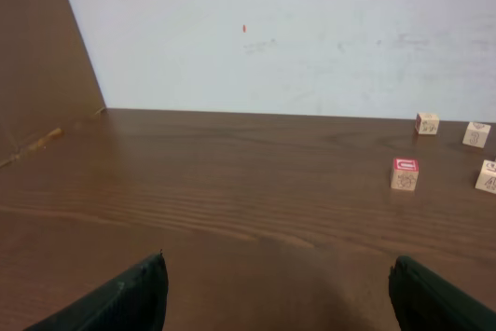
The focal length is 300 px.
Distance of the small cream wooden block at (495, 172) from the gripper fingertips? Close to 15 in.
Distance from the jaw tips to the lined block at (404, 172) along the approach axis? 11 in or so.
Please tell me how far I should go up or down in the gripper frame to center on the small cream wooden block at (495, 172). It's 4 in down.
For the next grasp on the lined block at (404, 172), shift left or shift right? Should be right.
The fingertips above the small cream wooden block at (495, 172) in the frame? No.
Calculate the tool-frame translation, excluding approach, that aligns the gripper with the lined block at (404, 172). Move 6 in right and 4 in down.
